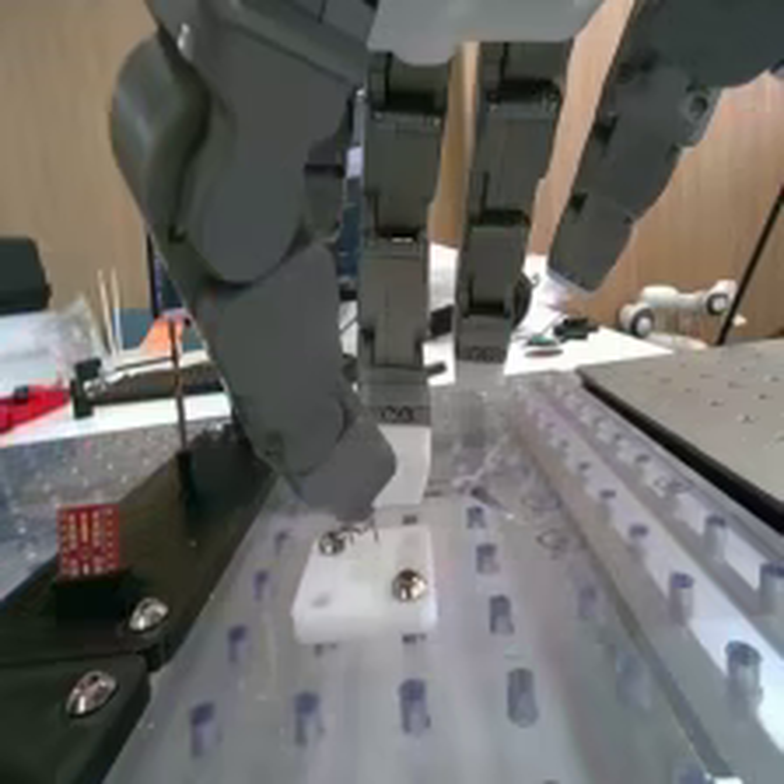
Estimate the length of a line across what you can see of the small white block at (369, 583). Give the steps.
Real size: about 3.8 cm
Opposite edges: (300, 591), (432, 577)
Size in the image = sqrt((432 - 300)^2 + (591 - 577)^2) = 133 px
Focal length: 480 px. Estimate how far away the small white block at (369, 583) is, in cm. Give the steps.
Depth = focal length * real size / size in the image = 480 * 3.8 / 133 = 13.7 cm
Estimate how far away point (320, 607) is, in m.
0.132
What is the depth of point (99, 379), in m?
0.995
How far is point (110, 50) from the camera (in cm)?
251.4
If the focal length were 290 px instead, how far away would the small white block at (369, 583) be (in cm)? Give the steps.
Depth = focal length * real size / size in the image = 290 * 3.8 / 133 = 8.3 cm
